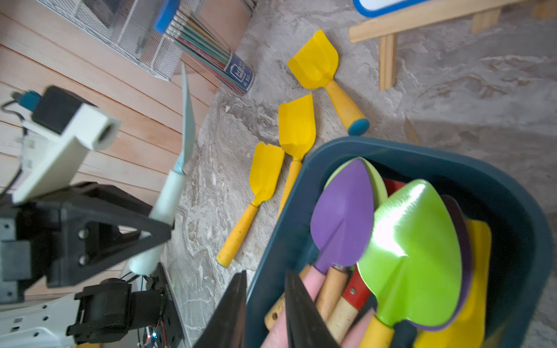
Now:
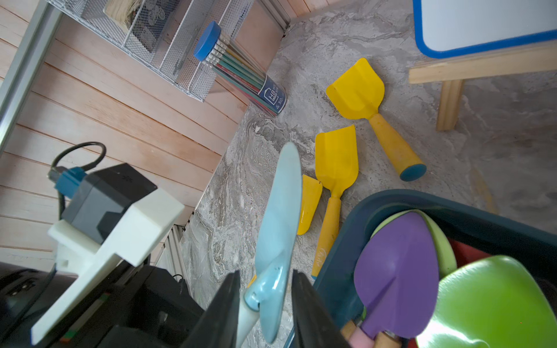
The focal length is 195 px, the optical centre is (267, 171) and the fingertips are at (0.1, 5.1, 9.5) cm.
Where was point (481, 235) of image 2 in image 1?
[412, 174]
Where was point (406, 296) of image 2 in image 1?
[350, 232]
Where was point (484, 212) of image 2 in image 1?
[410, 145]
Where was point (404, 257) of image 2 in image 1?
[350, 201]
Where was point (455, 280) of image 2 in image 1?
[385, 207]
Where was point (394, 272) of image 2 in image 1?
[342, 216]
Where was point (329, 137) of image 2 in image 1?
[290, 107]
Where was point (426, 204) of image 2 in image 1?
[366, 150]
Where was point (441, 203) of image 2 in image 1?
[376, 145]
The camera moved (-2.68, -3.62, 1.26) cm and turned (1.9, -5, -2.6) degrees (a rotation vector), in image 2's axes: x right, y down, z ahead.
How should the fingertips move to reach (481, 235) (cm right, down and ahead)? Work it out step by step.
Match in image 1: (412, 174)
Lens distortion: small, but non-square pixels can throw off triangulation
Depth by eye ≈ 16.5 cm
Right of the camera ≈ 18.2 cm
Down from the camera ≈ 5.1 cm
Offset = (right, down, depth) - fingertips = (18.2, 5.1, 16.5) - (0.1, 5.1, 9.5) = (18.1, 0.0, 7.0) cm
Would the fingertips close on that exact spot? no
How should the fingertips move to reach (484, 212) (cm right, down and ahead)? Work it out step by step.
Match in image 1: (410, 145)
Lens distortion: small, but non-square pixels can throw off triangulation
Depth by eye ≈ 13.7 cm
Right of the camera ≈ 15.3 cm
Down from the camera ≈ 2.7 cm
Offset = (right, down, depth) - fingertips = (15.3, 2.7, 13.7) - (0.1, 5.1, 9.5) = (15.2, -2.4, 4.2) cm
Would the fingertips close on that exact spot? no
